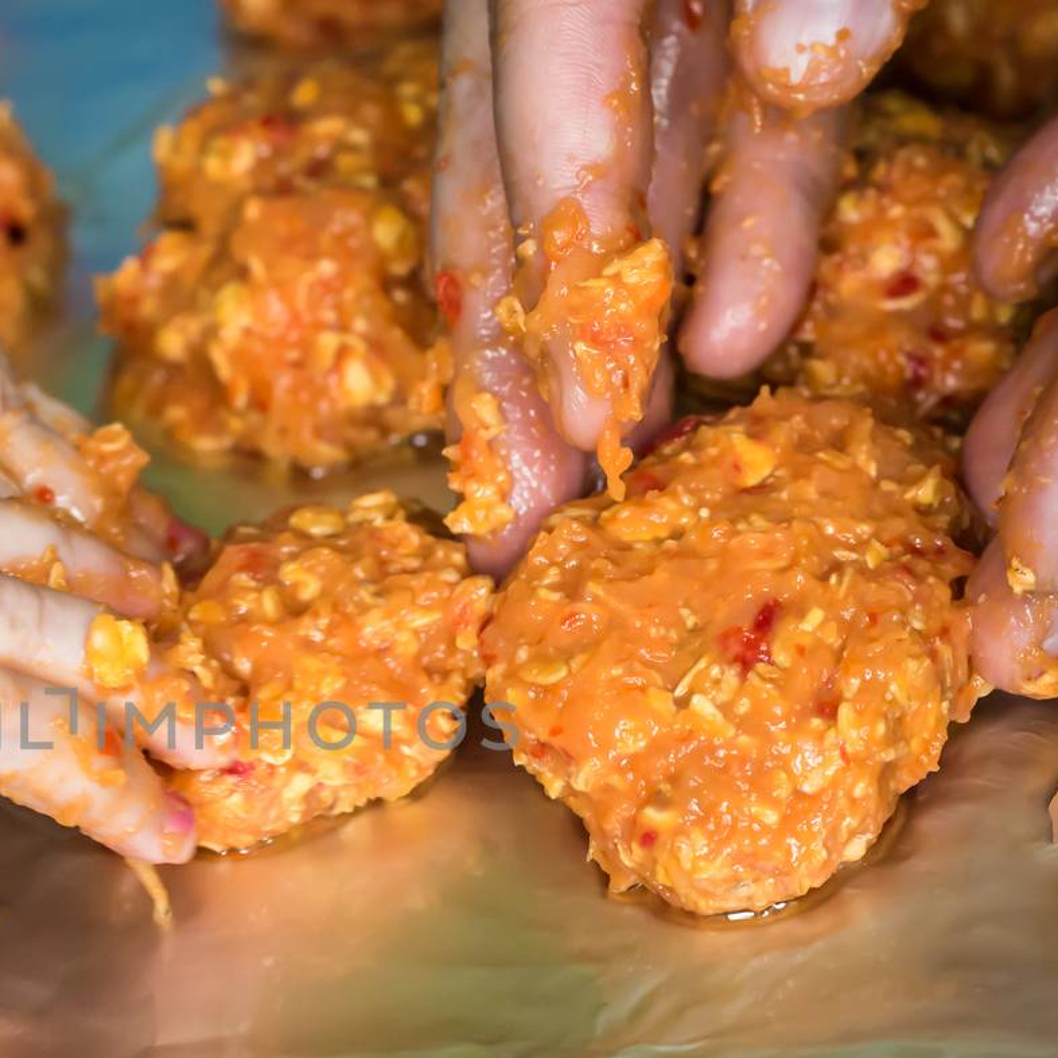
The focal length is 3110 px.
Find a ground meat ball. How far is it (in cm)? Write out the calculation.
Location: (742, 650)
Opposite edges: (599, 862), (897, 431)
Size in pixels = sqrt((897 - 599)^2 + (862 - 431)^2) = 524 px
True size ≈ 6.3 cm
Depth = focal length * true size / size in pixels = 3110 * 6.3 / 524 = 37.4 cm
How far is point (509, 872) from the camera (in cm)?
38.7
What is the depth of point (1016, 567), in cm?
37.1
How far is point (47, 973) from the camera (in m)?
0.382
